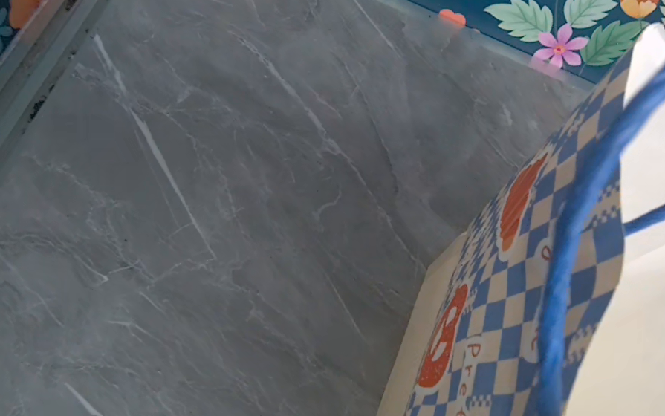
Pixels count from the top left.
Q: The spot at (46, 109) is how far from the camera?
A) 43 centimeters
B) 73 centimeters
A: A) 43 centimeters
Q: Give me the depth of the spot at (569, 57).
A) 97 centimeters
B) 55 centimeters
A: B) 55 centimeters
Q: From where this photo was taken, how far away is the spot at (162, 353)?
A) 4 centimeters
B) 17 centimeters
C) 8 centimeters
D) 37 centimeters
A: D) 37 centimeters
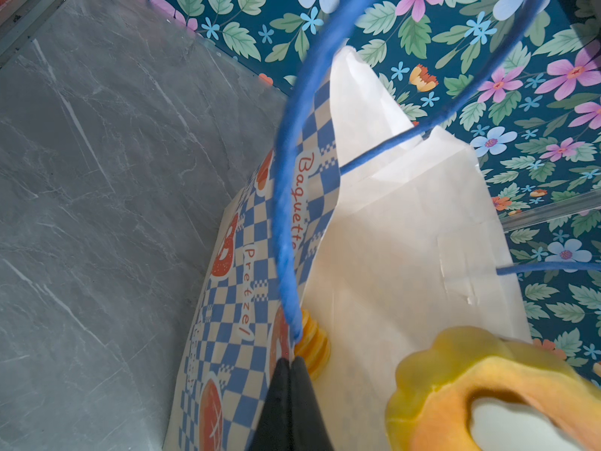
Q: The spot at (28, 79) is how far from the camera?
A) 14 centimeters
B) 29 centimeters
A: B) 29 centimeters
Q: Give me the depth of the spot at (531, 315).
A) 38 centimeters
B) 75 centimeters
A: B) 75 centimeters
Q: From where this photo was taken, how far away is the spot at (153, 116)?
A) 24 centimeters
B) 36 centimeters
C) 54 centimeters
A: B) 36 centimeters
